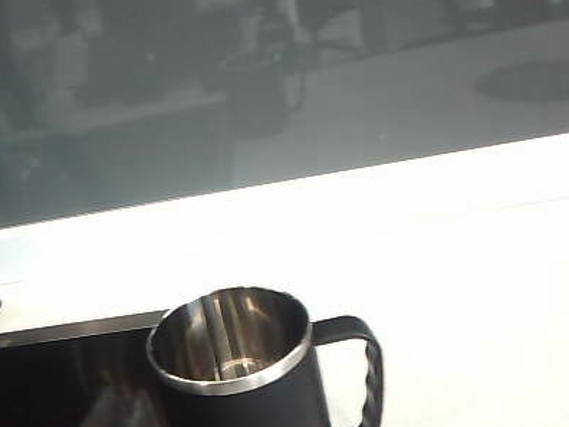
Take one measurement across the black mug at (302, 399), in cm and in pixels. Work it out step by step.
Actual span ≈ 11.7 cm
Edges: (161, 399), (381, 399)
Span in pixels = 381 − 161 = 220 px
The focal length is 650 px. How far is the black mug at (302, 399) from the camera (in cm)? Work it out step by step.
Distance from the camera = focal length × actual span / span in pixels = 650 × 11.7 / 220 = 34.6 cm
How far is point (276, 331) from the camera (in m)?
0.351
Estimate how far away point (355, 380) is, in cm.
43.6
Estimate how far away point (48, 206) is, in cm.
68.9
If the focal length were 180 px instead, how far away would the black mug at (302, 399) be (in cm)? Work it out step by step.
Distance from the camera = focal length × actual span / span in pixels = 180 × 11.7 / 220 = 9.6 cm
